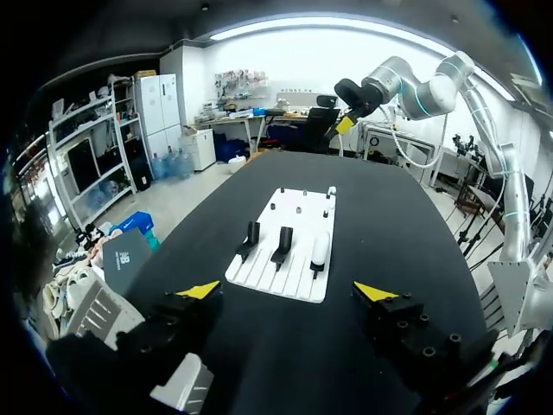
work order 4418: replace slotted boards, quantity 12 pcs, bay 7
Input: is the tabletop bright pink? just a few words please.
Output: no, it's dark
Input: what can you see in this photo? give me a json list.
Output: ["dark table", "white slotted board", "black pieces", "white piece", "robot arm", "yellow-tipped grippers", "shelving rack", "white cabinet", "workbench", "blue box"]
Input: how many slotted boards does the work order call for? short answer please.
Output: 12 pcs
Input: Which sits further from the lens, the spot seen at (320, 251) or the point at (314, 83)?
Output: The point at (314, 83)
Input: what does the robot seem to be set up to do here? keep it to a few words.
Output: handling parts on a slotted board
